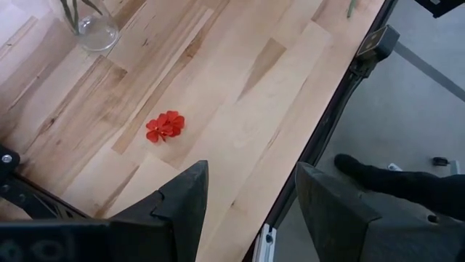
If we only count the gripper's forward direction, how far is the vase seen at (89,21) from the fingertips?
25.9 centimeters.
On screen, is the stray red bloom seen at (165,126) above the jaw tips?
Yes.
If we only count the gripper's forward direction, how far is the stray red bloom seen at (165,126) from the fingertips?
20.2 centimeters.
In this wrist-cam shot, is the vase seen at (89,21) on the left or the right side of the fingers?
Left.
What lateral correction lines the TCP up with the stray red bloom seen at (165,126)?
Left 10.3 centimeters.
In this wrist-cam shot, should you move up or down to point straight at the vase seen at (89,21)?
Up.
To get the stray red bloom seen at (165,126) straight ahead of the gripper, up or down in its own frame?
Down.
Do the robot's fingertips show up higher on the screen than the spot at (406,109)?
No.
